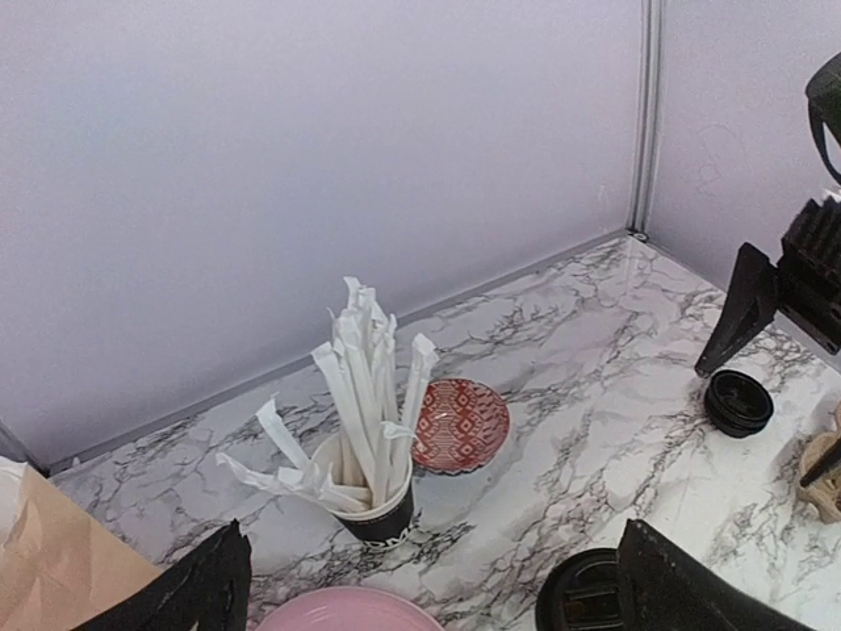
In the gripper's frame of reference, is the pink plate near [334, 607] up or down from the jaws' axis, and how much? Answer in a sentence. The up/down move of the end effector in its own frame that lines it up with the pink plate near [334, 607] is 0.282m down.
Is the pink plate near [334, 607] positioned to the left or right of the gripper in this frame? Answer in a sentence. Horizontally, the pink plate near [334, 607] is offset from the gripper to the left.
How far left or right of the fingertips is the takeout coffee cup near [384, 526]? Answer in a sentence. To be in line with the takeout coffee cup near [384, 526], the fingertips should slide 0.039m left.
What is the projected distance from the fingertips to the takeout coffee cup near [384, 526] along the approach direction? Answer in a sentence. Along the gripper's pointing direction, the takeout coffee cup near [384, 526] lies ahead of the fingertips by 0.181m.
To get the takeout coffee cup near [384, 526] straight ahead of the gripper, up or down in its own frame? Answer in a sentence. To aim directly at the takeout coffee cup near [384, 526], the end effector must shift, in its own frame, down.
